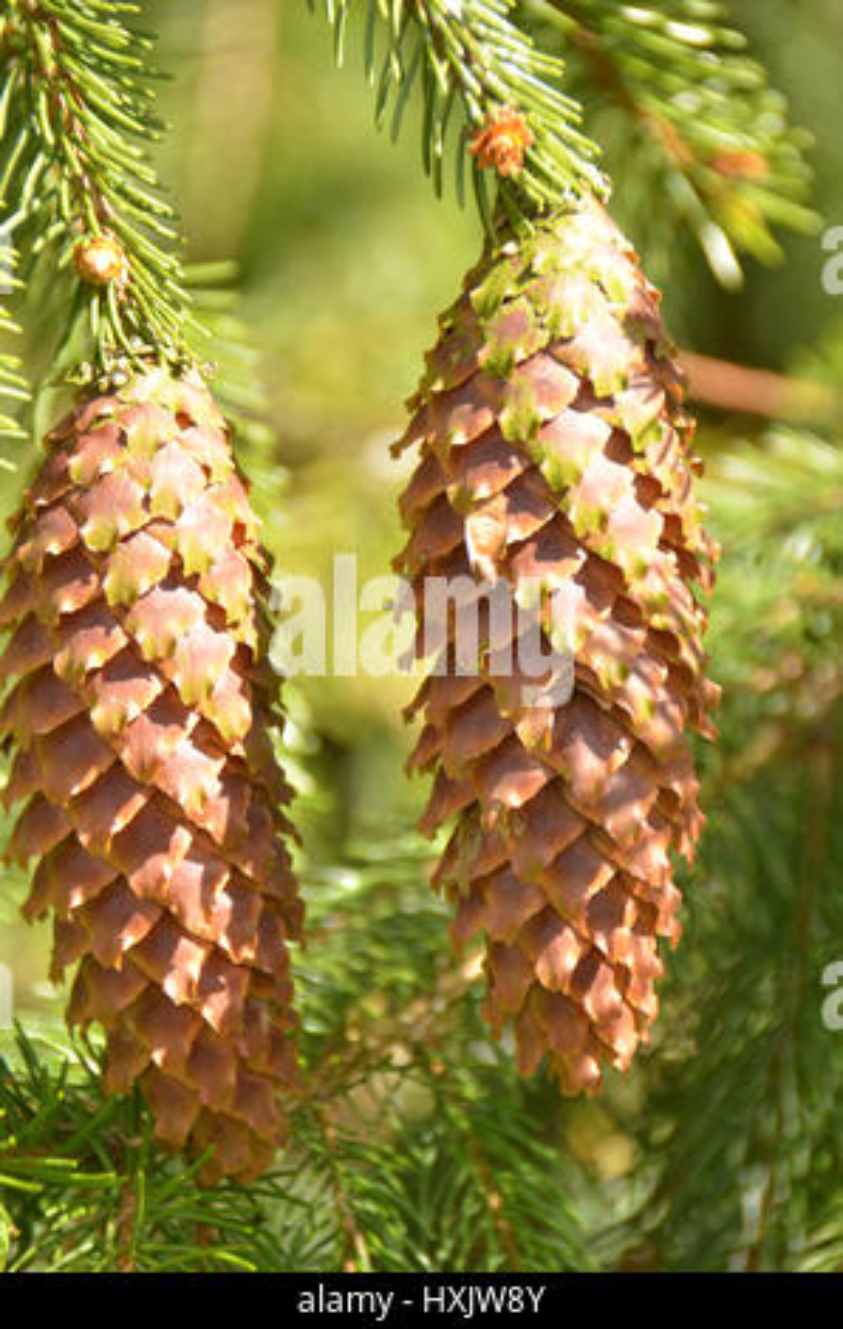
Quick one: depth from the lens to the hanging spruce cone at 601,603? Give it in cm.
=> About 33.4 cm from the camera.
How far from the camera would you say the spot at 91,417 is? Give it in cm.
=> I'd say 34.2 cm.
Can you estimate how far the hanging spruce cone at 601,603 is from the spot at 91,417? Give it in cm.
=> Around 7.4 cm.
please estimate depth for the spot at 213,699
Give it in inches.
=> Estimated at 13.4 in.
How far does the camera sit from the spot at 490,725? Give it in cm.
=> Its depth is about 33.7 cm.
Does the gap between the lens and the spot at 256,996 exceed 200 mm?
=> Yes
